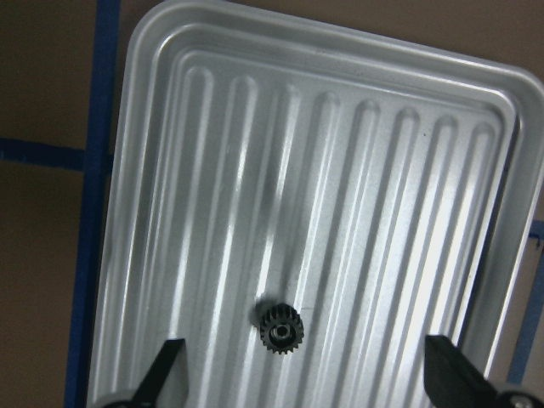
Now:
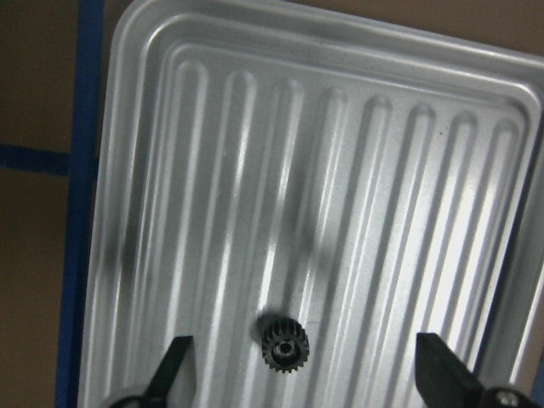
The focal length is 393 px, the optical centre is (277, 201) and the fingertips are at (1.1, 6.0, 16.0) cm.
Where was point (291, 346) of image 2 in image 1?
[287, 329]
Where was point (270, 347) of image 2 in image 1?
[268, 329]
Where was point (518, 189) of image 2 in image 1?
[495, 187]
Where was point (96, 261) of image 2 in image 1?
[109, 250]
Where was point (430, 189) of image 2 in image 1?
[415, 186]
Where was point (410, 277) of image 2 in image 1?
[396, 266]
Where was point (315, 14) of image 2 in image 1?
[312, 26]
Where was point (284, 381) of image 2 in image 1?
[280, 362]
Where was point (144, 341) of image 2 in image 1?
[150, 324]
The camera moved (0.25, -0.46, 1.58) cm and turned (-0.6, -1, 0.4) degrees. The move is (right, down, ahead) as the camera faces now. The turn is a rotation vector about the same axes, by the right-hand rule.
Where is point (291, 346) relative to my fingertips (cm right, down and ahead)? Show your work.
Same point in image 1: (287, 329)
Lens distortion: small
Without the rotation = (287, 329) rotated by (0.6, 1, -0.4) degrees = (295, 324)
Parallax in y = 324 - 346 = -22 px
Pixels from centre = 324 - 201 = 123 px
Depth = (focal length · move down - pixels from centre · move ahead) / parallax = (393 · (-0.46) - 123 · 1.58) / (-22) = (-180.78 - 194.34) / (-22) = -375.12 / (-22) = 17.1 cm
Right of the camera = (x - centre x) · depth / focal length = (291 - 277) · 17.1 / 393 = 0.6 cm
Down from the camera = (y - centre y) · depth / focal length = (346 - 201) · 17.1 / 393 = 6.3 cm
Offset = (right, down, depth) - fingertips = (0.6, 6.3, 17.1) - (1.1, 6.0, 16.0) = (-0.5, 0.3, 1.1) cm
Would closing now pinch that exact spot? maybe
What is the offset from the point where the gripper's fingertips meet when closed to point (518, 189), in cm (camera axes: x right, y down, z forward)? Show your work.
Same point in image 1: (495, 187)
Lens distortion: small
Without the rotation = (495, 187) rotated by (0.6, 1, -0.4) degrees = (504, 181)
Parallax in x = 504 - 518 = -14 px
Pixels from centre = 504 - 277 = 227 px
Depth = (focal length · move right - pixels from centre · move ahead) / parallax = (393 · 0.25 - 227 · 1.58) / (-14) = (98.25 - 358.66) / (-14) = -260.41 / (-14) = 18.6 cm
Right of the camera = (x - centre x) · depth / focal length = (518 - 277) · 18.6 / 393 = 11.4 cm
Down from the camera = (y - centre y) · depth / focal length = (189 - 201) · 18.6 / 393 = -0.6 cm
Offset = (right, down, depth) - fingertips = (11.4, -0.6, 18.6) - (1.1, 6.0, 16.0) = (10.3, -6.6, 2.6) cm
Would closing now pinch that exact spot? no
